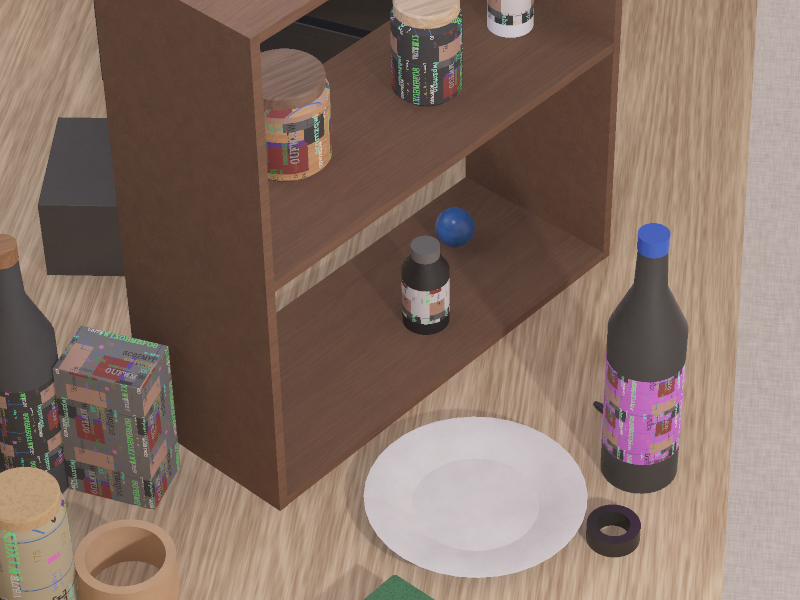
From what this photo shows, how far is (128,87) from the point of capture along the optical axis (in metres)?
2.33

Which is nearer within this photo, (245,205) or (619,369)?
(245,205)

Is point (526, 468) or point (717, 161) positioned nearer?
point (526, 468)

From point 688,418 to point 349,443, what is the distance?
0.34 m

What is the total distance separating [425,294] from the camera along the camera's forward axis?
105.09 inches

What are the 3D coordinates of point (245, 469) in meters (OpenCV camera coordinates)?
(-0.151, 0.166, 2.540)

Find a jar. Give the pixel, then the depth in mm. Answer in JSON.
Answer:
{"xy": [295, 114], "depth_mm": 2403}

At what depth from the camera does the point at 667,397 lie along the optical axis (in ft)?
8.09

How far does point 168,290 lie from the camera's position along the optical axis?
2.47 m

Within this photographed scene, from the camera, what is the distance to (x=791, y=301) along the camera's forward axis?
3.83 metres

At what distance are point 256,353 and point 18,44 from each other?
85.6 centimetres

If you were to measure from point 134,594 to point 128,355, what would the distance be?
229 mm

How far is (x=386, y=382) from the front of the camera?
8.706ft

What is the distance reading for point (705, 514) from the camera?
2524 mm

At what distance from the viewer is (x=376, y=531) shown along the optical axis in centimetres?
249.0

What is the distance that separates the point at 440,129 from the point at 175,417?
15.39 inches

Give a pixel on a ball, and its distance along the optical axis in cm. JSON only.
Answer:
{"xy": [455, 227], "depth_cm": 278.1}

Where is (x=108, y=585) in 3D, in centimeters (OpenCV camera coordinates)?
(-26.9, 26.4, 240.1)

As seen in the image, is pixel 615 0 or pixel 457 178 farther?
pixel 457 178
